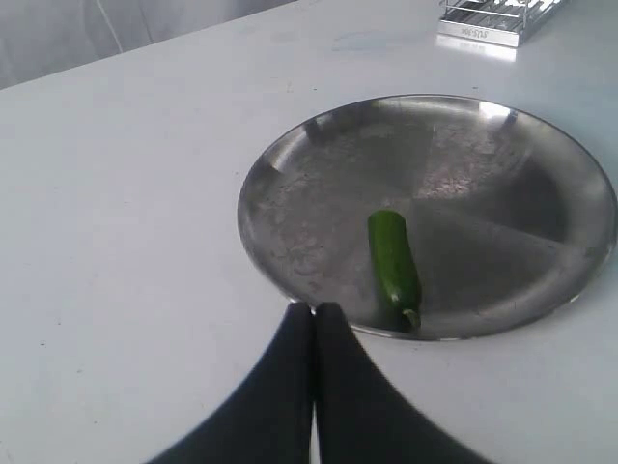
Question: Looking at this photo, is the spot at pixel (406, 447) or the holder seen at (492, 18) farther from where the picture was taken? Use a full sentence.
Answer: When the spot at pixel (406, 447) and the holder seen at (492, 18) are compared by camera distance, the farther is the holder seen at (492, 18).

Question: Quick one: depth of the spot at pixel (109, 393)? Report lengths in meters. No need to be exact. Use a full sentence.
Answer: From the viewpoint of this photo, the spot at pixel (109, 393) is 0.27 m away.

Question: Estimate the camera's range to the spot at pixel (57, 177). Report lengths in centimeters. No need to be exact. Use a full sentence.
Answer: In camera coordinates, the spot at pixel (57, 177) has a depth of 45 cm.

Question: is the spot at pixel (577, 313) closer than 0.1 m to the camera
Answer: No

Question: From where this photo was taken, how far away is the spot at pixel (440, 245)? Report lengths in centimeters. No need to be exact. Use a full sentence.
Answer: The estimated depth of the spot at pixel (440, 245) from the camera is 31 cm.

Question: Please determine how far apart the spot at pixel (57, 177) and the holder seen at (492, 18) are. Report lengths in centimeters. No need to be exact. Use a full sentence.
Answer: The distance separating the spot at pixel (57, 177) and the holder seen at (492, 18) is roughly 51 cm.

